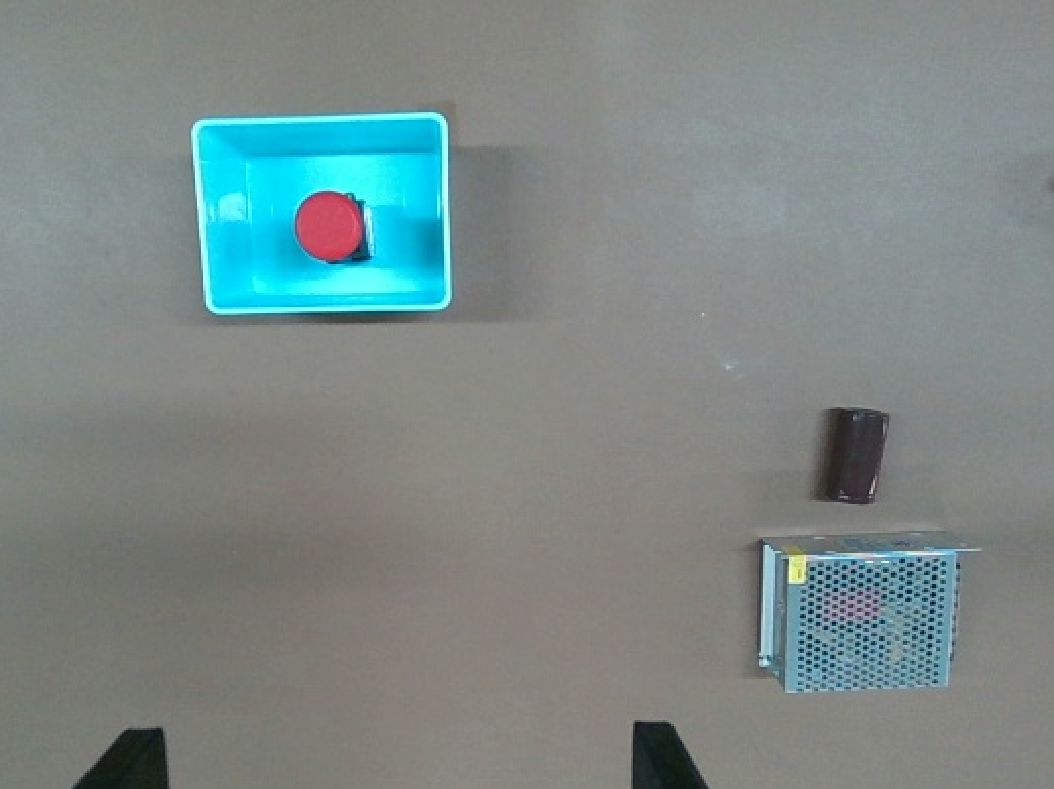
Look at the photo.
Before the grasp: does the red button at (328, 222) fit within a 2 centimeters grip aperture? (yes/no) No
